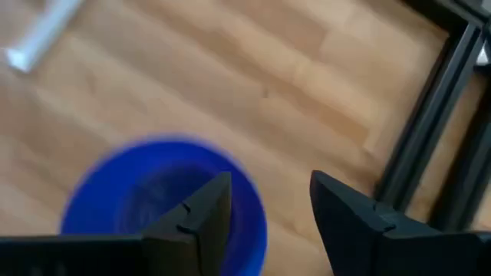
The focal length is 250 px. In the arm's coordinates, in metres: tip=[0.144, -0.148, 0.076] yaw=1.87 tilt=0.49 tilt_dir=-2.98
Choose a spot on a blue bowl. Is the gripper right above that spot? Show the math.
Blue bowl: at (123, 217)
Where the gripper would land: (254, 176)
Error right in the picture: about -0.094 m
Error up in the picture: about -0.027 m
Picture right, in the arm's axes = (cos(yaw), sin(yaw)) = (cos(1.87), sin(1.87)) = (-0.295, 0.956)
Picture up, in the arm's axes = (-sin(yaw), cos(yaw)) = (-0.956, -0.295)
Move = error right * picture right + error up * picture up = -0.094 * (-0.295, 0.956) + (-0.027) * (-0.956, -0.295) = (0.054, -0.082) m
Target = tip + move = (0.144, -0.148) + (0.054, -0.082) = (0.198, -0.230) m
Distance to move = sqrt(0.054^2 + (-0.082)^2) = 0.098 m
Lined up (within 0.02 m)? 0.098 >= 0.02, so no
